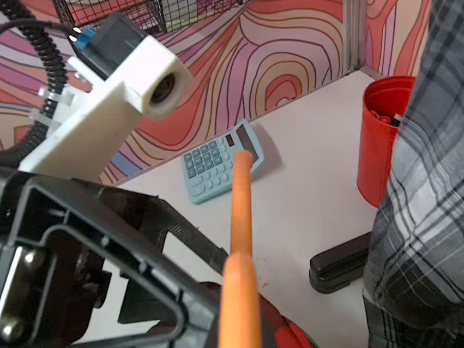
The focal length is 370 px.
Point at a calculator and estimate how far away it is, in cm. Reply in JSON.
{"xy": [209, 161], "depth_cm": 66.0}
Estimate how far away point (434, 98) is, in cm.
19.6
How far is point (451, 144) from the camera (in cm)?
19.0
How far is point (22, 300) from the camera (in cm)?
12.3
